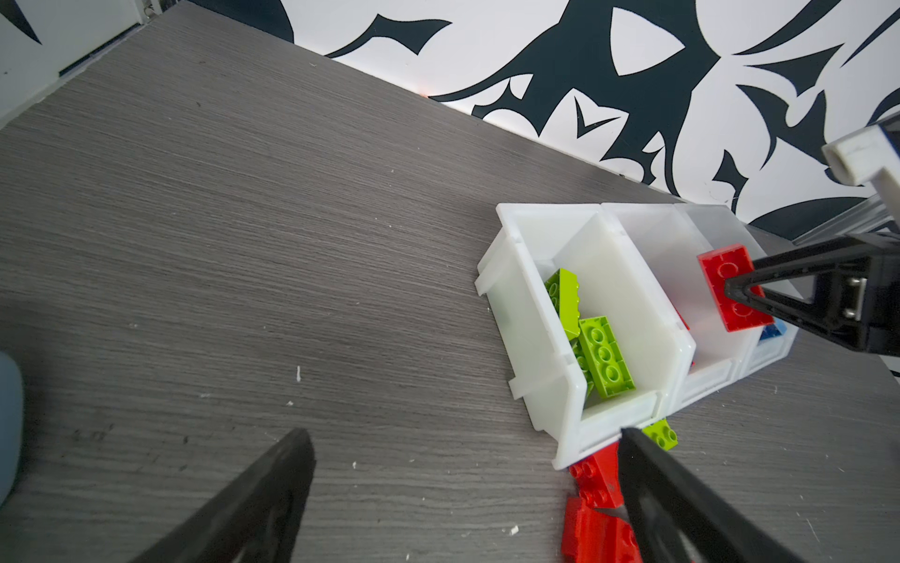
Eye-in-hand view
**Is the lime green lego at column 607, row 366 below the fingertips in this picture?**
No.

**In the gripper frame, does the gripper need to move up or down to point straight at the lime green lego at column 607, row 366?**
Down.

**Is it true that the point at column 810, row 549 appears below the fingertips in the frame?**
Yes.

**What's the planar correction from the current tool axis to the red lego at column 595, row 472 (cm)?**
Right by 9.7 cm / down by 13.4 cm.

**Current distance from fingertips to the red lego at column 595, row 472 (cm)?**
18.2 cm.

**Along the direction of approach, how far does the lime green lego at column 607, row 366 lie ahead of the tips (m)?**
0.148 m.

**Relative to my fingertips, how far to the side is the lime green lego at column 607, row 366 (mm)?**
Right by 130 mm.

